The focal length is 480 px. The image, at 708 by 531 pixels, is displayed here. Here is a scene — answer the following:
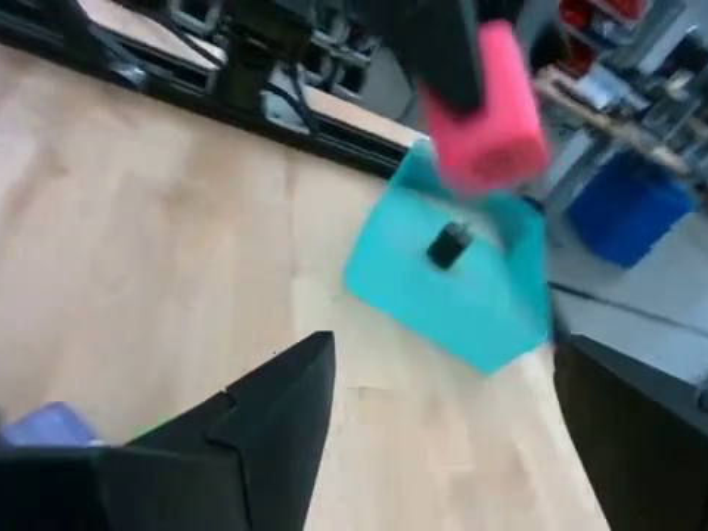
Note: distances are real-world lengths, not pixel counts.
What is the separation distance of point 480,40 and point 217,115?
41.3 cm

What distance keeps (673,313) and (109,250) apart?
344.9cm

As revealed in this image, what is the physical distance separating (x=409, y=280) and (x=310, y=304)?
82 millimetres

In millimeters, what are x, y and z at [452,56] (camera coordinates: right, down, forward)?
(28, -60, 135)

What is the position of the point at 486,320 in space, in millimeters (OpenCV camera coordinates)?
(111, 46, 390)

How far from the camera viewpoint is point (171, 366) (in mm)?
297

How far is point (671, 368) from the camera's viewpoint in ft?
7.852

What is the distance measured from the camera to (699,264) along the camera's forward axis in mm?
3911

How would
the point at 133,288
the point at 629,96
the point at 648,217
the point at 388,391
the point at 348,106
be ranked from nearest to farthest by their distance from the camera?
1. the point at 133,288
2. the point at 388,391
3. the point at 348,106
4. the point at 629,96
5. the point at 648,217

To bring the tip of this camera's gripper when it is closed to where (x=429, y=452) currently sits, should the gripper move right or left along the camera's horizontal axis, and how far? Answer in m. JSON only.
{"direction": "right", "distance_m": 0.034}

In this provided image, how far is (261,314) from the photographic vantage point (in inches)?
14.03

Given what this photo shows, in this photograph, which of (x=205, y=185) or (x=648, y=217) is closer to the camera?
(x=205, y=185)

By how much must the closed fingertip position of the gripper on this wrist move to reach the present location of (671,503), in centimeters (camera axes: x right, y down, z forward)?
(2.4, 1.5, -4.5)

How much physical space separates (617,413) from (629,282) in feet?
10.955

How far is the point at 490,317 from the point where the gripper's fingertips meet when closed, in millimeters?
296

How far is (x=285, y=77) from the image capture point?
554 mm

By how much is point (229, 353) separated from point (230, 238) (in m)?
0.111

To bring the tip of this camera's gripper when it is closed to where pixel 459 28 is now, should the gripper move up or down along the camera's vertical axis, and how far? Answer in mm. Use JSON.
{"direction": "up", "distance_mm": 87}

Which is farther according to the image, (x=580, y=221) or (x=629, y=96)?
(x=580, y=221)

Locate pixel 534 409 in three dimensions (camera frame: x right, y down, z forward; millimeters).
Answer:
(164, 130, 417)

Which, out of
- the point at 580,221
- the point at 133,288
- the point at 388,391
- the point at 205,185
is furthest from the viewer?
the point at 580,221

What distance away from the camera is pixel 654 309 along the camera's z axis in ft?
9.231

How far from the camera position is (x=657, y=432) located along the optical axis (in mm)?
65

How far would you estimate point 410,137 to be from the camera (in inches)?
26.92

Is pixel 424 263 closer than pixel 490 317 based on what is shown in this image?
No

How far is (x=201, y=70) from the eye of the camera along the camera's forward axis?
1.705ft

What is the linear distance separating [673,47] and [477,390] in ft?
18.002
